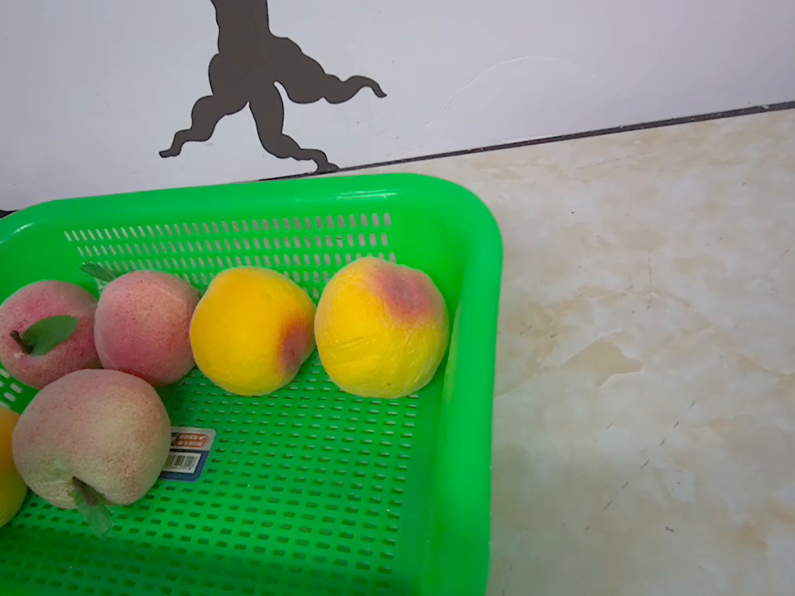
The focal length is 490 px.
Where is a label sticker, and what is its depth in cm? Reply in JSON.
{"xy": [191, 442], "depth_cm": 32.3}
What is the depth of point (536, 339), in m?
0.324
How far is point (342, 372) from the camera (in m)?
0.281
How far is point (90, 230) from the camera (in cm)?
35.0
